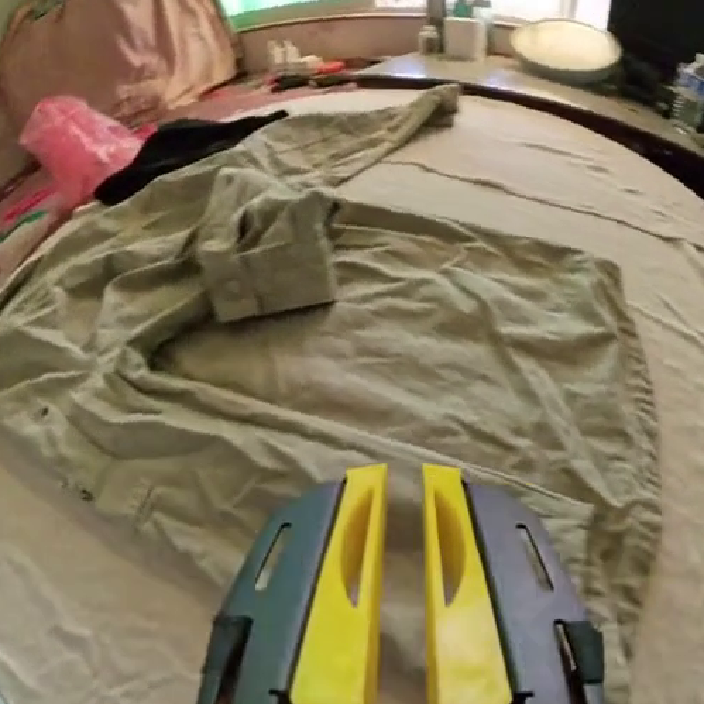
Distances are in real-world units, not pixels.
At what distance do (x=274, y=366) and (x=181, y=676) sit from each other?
259 mm

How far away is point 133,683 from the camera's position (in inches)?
7.40

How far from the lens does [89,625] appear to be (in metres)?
0.216

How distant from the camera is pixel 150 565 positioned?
245mm

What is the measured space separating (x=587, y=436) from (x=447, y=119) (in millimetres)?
713

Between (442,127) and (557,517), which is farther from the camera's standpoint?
(442,127)

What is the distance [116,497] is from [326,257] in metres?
0.284

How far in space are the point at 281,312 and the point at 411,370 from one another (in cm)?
14.3

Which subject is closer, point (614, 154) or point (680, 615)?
point (680, 615)

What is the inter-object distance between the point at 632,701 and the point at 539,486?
17.5 cm

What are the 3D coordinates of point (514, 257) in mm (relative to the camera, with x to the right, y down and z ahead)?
(179, -115, 430)

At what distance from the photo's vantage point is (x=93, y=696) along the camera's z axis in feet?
0.592

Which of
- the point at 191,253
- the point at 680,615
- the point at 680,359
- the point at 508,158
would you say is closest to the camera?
the point at 680,615

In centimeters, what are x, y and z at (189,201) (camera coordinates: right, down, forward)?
(-23.7, -23.2, 56.0)

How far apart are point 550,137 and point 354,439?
790 millimetres

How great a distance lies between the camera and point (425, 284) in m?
0.400

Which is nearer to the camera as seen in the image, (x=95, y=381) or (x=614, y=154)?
(x=95, y=381)

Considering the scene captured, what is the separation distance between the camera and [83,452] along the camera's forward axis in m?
0.316

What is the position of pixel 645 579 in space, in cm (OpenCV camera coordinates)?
(21.0, 14.7, 19.5)

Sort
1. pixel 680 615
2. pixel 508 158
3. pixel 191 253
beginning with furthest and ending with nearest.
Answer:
pixel 508 158, pixel 191 253, pixel 680 615

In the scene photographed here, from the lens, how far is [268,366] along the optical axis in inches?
13.82

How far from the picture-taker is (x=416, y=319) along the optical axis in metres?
0.374

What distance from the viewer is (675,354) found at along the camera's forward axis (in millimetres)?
339
